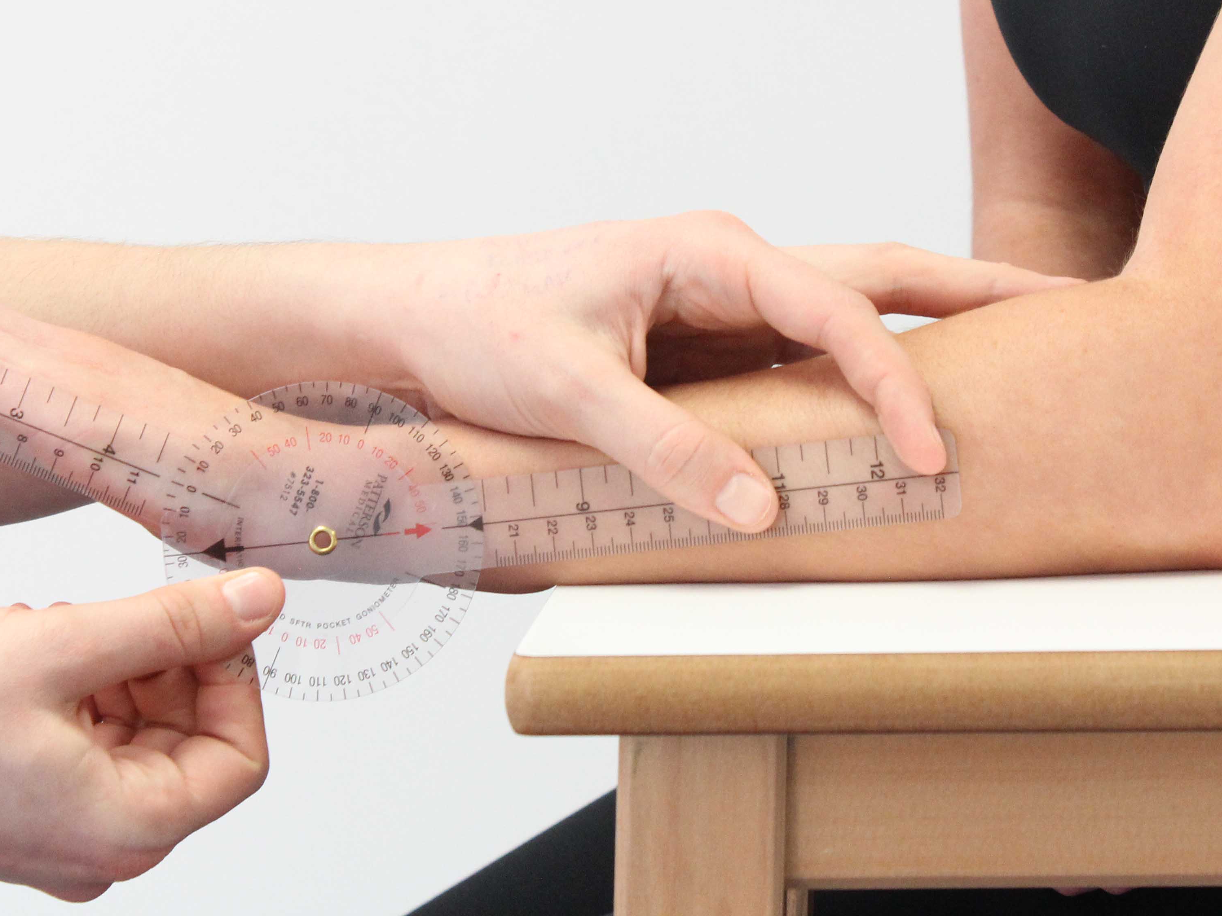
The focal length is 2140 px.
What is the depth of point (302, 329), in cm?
63.6
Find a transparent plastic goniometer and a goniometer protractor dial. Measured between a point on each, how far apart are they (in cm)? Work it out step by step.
Transparent plastic goniometer: pixel (302, 484), depth ~ 59.2 cm
Goniometer protractor dial: pixel (351, 526), depth ~ 58.6 cm
Difference in the image plane ~ 1.8 cm
Depth difference = 59.2 - 58.6 = 0.6 cm
Straight-line distance = sqrt(difference in the image plane**2 + depth difference**2) = sqrt(1.8**2 + 0.6**2) = 1.9 cm
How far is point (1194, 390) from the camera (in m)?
0.536
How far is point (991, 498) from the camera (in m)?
0.540
